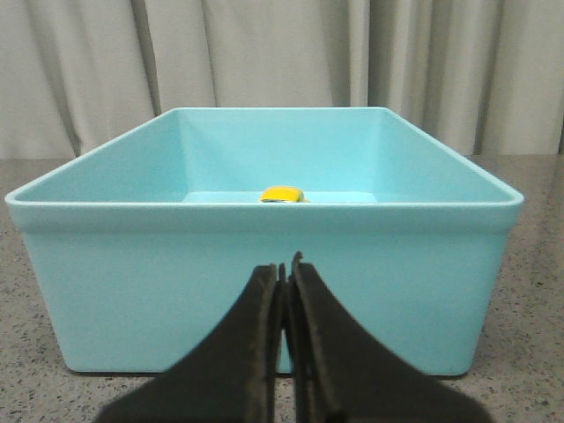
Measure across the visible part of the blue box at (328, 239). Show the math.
Physical size ≈ 21.8 cm
Edges: (23, 238), (505, 241)
Apparent size = √((505 − 23)² + (241 − 238)²) = 482 px
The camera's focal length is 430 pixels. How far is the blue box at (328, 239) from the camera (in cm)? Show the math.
Distance = focal length × physical size ÷ apparent size = 430 × 21.8 ÷ 482 = 19.4 cm
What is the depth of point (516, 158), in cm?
65.5
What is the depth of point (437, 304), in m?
0.208
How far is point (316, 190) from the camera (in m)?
0.510
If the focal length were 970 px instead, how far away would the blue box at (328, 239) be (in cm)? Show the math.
Distance = focal length × physical size ÷ apparent size = 970 × 21.8 ÷ 482 = 43.9 cm
